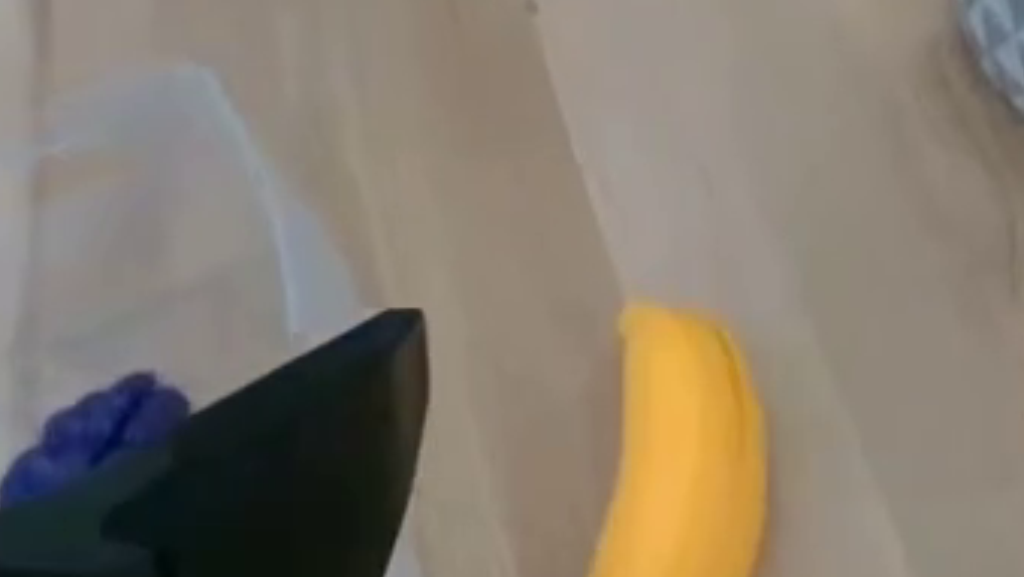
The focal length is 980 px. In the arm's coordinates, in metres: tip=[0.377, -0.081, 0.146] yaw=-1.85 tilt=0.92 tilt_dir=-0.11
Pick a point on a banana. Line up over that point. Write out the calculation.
Banana: at (681, 536)
Spot straight below the gripper: (820, 573)
Error right in the picture ≈ -0.028 m
Error up in the picture ≈ 0.004 m
Picture right, in the arm's axes = (cos(yaw), sin(yaw)) = (cos(-1.85), sin(-1.85)) = (-0.276, -0.961)
Picture up, in the arm's axes = (-sin(yaw), cos(yaw)) = (0.961, -0.276)
Move = error right * picture right + error up * picture up = -0.028 * (-0.276, -0.961) + 0.004 * (0.961, -0.276) = (0.012, 0.026) m
Target = tip + move = (0.377, -0.081) + (0.012, 0.026) = (0.389, -0.055) m
Distance to move = sqrt(0.012^2 + 0.026^2) = 0.029 m
Lined up before the move (within 0.02 m)? 0.029 >= 0.02, so no
